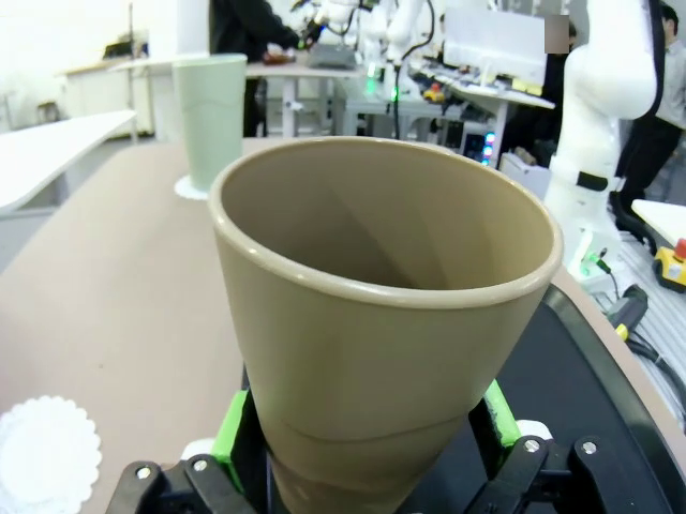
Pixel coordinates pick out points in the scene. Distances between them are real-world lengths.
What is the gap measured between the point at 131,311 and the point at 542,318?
13.15 inches

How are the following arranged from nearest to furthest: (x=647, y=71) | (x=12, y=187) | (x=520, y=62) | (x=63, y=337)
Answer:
(x=63, y=337) < (x=647, y=71) < (x=12, y=187) < (x=520, y=62)

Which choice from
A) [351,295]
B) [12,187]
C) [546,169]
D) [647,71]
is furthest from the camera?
[546,169]

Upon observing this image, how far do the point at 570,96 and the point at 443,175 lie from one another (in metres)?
0.578

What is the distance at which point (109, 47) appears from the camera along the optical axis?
361.9 cm

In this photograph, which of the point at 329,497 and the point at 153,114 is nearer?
the point at 329,497

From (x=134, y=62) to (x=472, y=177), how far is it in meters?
3.497

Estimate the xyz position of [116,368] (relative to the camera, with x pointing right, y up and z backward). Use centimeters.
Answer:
(-15.3, -7.1, -22.9)

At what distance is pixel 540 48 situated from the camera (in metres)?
1.567

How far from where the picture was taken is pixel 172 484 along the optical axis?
0.280 feet

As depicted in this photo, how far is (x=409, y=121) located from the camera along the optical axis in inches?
73.06

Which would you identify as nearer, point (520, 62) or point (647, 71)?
point (647, 71)

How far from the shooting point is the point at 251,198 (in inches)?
3.97

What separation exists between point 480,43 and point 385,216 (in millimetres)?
2100

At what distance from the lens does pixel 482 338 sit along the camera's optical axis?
69mm

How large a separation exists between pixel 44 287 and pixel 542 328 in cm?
44.1

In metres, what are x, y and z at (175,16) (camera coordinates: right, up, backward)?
(-1.471, 2.188, -2.748)

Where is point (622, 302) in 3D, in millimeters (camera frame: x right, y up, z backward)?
(424, -58, -484)

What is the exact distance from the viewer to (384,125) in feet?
7.140

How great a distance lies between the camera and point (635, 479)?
16.8cm

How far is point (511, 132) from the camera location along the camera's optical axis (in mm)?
2266

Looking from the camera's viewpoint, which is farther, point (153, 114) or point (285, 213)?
point (153, 114)

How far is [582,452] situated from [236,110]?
0.443 meters
